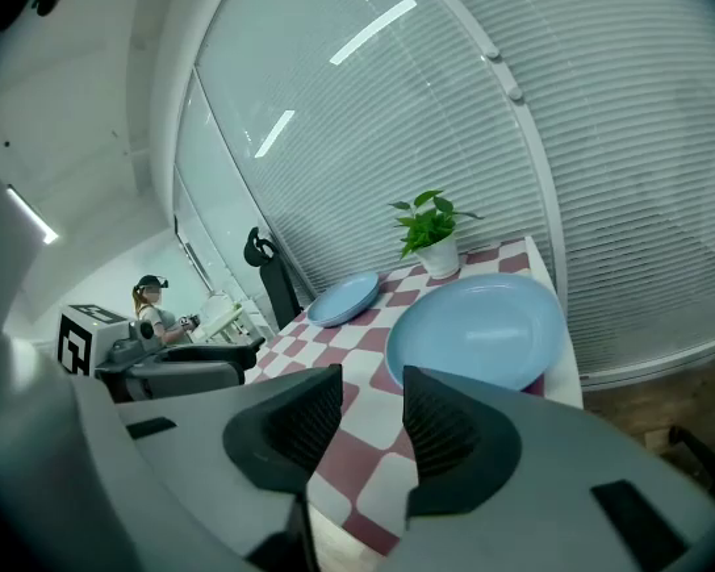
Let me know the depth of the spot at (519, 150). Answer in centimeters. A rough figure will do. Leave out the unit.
32

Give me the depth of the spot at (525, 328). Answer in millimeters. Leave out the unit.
208

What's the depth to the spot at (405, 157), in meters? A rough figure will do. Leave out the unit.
0.48

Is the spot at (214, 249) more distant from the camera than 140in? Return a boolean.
false

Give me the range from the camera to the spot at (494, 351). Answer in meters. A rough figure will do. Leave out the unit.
0.22

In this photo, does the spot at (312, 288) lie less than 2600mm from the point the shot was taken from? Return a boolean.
true

